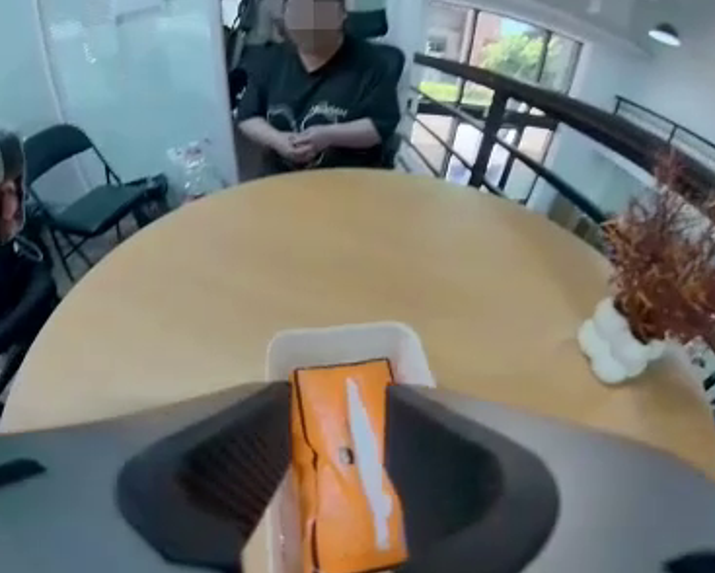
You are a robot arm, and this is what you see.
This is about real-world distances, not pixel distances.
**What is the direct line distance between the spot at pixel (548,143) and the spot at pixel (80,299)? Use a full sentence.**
Going straight from the spot at pixel (548,143) to the spot at pixel (80,299) covers 5.583 m.

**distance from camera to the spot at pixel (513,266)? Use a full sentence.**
In camera coordinates, the spot at pixel (513,266) has a depth of 0.458 m.

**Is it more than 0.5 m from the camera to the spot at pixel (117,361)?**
nope

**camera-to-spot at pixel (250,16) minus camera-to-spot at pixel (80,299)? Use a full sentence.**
Behind the spot at pixel (80,299), at a greater camera distance, sits the spot at pixel (250,16), by 1.487 m.

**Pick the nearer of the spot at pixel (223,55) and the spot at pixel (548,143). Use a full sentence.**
Of the two, the spot at pixel (223,55) and the spot at pixel (548,143), the one nearest the camera is the spot at pixel (223,55).

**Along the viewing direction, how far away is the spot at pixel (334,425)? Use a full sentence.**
The distance from the camera to the spot at pixel (334,425) comes out to 0.204 m.

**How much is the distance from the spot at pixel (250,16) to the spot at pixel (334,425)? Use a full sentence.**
Between the spot at pixel (250,16) and the spot at pixel (334,425), the distance is 3.048 m.

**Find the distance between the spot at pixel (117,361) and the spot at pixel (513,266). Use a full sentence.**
From the spot at pixel (117,361) to the spot at pixel (513,266) it is 0.574 m.

